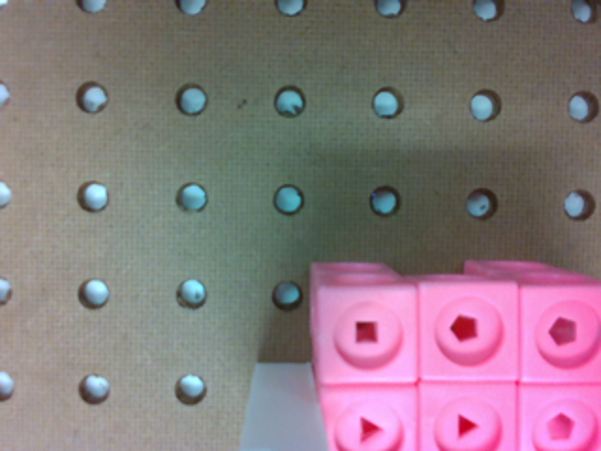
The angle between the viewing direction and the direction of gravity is 3°.
